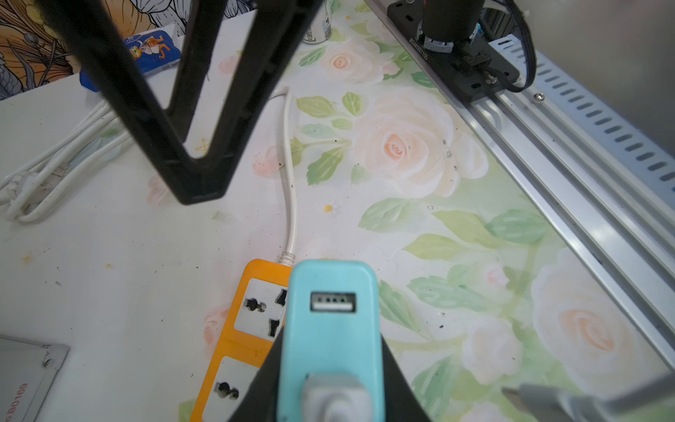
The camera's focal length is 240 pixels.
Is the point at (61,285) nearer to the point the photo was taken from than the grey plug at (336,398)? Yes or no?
no
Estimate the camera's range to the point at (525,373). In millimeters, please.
about 162 mm
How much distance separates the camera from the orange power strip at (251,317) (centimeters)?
about 17.0 cm
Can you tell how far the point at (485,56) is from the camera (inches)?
about 10.7 in
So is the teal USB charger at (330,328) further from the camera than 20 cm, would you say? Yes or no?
no
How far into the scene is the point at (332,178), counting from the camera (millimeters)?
about 248 mm
